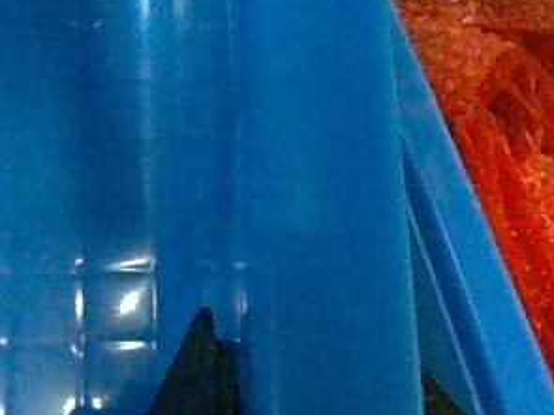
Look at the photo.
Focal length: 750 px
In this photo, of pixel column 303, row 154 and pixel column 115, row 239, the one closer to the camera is pixel column 303, row 154.
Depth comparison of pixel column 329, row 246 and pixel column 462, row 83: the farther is pixel column 462, row 83.
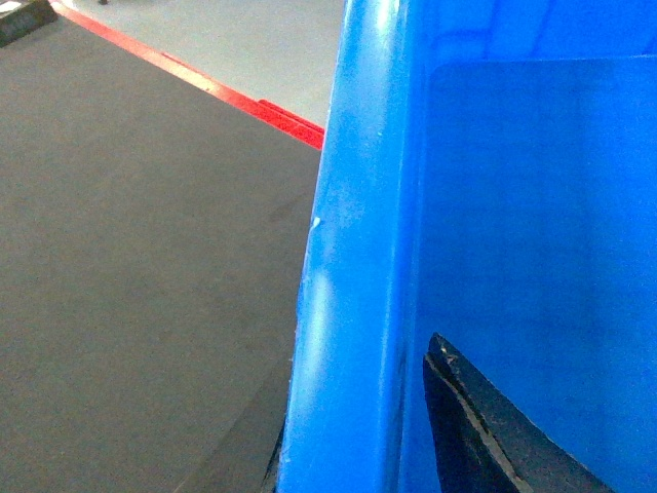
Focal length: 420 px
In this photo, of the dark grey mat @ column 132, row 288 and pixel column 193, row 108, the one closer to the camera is the dark grey mat @ column 132, row 288.
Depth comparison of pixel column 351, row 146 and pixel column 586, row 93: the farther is pixel column 586, row 93.
